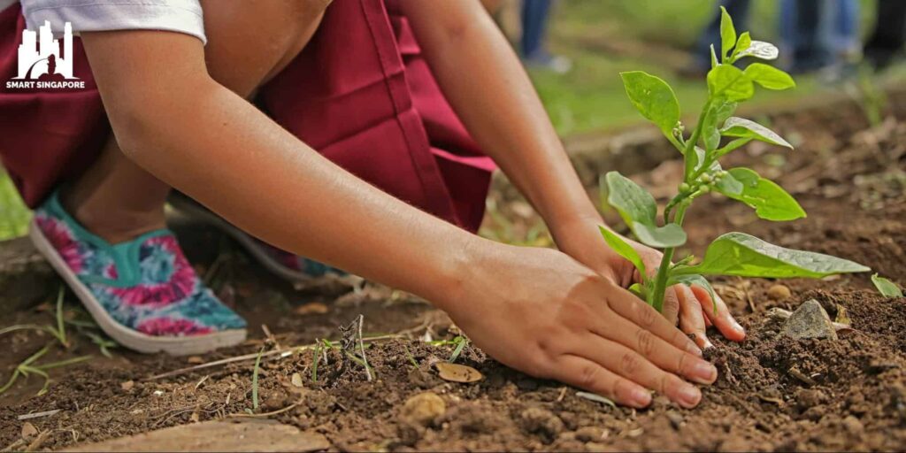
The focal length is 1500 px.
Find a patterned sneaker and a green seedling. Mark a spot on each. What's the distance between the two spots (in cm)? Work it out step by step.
Patterned sneaker: at (136, 287), depth ≈ 117.3 cm
Green seedling: at (712, 179), depth ≈ 84.9 cm
Difference across the image ≈ 40.1 cm
Depth difference = 117.3 - 84.9 = 32.4 cm
Total distance = √(difference across the image² + depth difference²) = √(40.1² + 32.4²) = 51.6 cm
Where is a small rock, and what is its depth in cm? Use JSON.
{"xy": [809, 323], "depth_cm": 92.7}
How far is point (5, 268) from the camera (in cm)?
121.9
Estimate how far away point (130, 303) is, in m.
1.165
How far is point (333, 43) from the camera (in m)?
1.110
